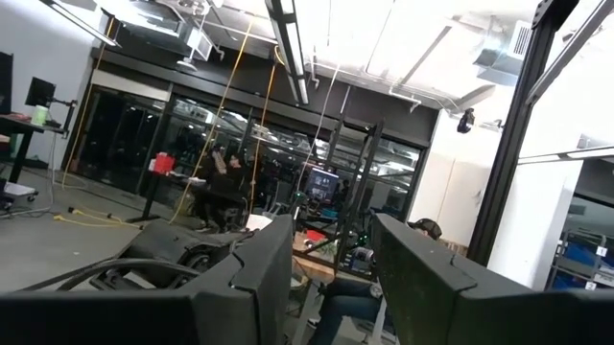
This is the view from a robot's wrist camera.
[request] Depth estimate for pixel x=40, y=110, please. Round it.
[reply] It's roughly 12ft from the lens.
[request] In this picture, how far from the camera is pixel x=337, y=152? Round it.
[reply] The depth is 17ft.
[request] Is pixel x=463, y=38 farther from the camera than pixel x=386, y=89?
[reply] no
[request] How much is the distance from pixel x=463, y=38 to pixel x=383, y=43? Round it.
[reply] I get 3ft.
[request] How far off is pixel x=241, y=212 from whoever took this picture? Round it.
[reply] Depth: 16ft.
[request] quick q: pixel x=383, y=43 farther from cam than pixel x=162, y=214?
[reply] no
